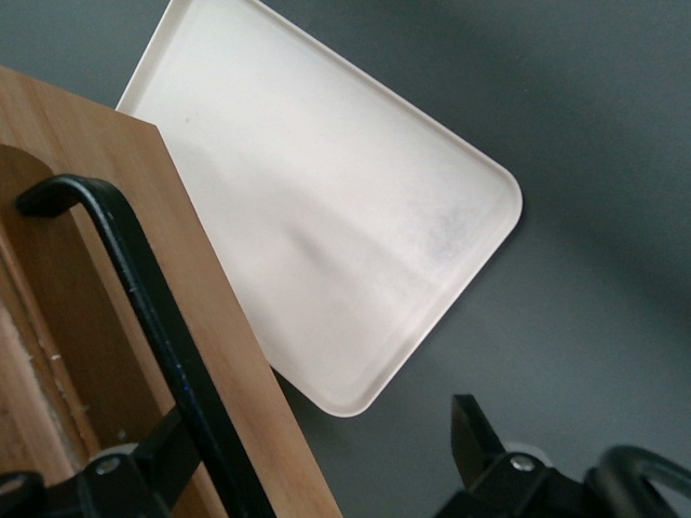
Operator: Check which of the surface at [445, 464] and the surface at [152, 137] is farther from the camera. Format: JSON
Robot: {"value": "surface at [445, 464]"}
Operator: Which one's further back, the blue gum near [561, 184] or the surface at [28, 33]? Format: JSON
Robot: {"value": null}
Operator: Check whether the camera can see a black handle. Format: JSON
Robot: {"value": true}
